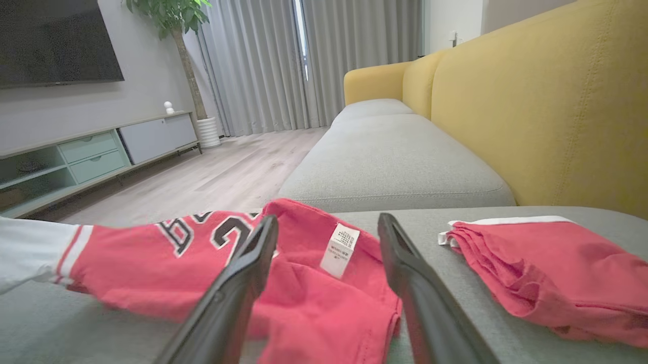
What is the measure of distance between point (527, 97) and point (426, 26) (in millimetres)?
2931

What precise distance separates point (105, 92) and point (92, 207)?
1.162 m

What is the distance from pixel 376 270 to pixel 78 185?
7.547ft

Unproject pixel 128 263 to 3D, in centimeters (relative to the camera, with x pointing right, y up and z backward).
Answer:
(-19.5, -6.0, -24.5)

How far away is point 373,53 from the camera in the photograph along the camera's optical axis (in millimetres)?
3150

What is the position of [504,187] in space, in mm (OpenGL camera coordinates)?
(396, 33, -540)

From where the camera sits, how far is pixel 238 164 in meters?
2.308

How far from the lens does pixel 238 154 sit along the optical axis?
267.6cm

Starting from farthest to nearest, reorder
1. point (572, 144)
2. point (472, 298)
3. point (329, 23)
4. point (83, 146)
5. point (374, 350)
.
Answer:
point (329, 23) → point (83, 146) → point (572, 144) → point (472, 298) → point (374, 350)

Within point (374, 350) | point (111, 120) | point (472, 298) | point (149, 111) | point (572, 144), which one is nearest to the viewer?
point (374, 350)

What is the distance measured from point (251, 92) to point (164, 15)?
1266 mm

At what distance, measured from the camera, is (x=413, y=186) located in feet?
1.835

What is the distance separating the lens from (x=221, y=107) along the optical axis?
373.6 centimetres

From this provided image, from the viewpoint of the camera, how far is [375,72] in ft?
8.130

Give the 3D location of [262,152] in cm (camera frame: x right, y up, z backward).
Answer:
(-63.6, 51.3, -256.8)

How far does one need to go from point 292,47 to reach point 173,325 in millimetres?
3753

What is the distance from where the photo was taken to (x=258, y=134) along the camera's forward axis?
147.42 inches

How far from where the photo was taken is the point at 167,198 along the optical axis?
1.729 meters

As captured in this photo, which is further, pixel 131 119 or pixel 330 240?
pixel 131 119

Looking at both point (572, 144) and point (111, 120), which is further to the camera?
point (111, 120)

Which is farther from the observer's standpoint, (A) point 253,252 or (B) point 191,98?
(B) point 191,98

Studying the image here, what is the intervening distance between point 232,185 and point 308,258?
5.448ft

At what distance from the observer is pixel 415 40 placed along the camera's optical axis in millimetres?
3025
